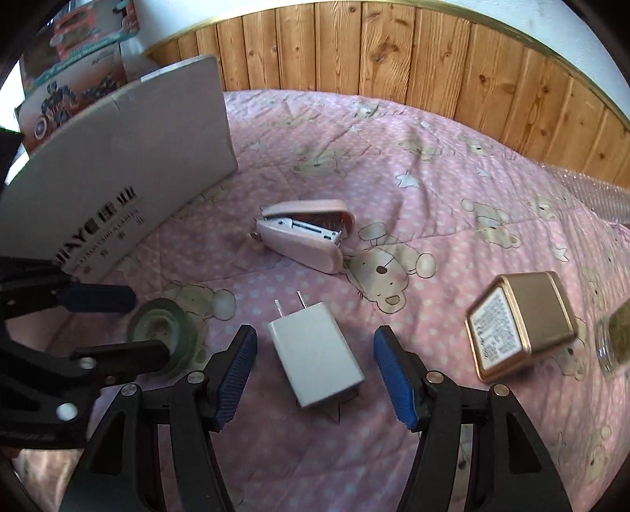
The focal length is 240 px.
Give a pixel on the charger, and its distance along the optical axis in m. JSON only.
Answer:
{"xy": [315, 355], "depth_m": 0.099}

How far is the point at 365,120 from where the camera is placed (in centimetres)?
29.2

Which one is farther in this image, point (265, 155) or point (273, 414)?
point (265, 155)

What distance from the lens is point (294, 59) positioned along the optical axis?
355 millimetres

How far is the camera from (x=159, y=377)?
0.11 metres

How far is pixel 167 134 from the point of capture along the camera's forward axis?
138 mm

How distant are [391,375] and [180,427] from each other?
7.9cm

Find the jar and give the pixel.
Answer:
(614, 339)

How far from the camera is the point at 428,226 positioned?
16.8 cm

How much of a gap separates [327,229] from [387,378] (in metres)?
0.09

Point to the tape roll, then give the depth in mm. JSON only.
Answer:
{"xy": [163, 327], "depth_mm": 119}

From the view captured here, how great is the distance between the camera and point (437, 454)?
42 millimetres

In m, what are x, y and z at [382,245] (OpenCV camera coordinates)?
(0.045, -0.014, 0.157)

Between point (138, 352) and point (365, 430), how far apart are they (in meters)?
0.11

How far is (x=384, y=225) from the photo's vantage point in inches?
6.61

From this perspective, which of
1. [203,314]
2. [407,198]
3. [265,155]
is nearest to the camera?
[203,314]

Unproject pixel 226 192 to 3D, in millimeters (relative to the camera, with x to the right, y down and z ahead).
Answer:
(-77, -66, 197)

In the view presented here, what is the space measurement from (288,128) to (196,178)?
155 mm

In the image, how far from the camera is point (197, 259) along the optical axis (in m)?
0.15
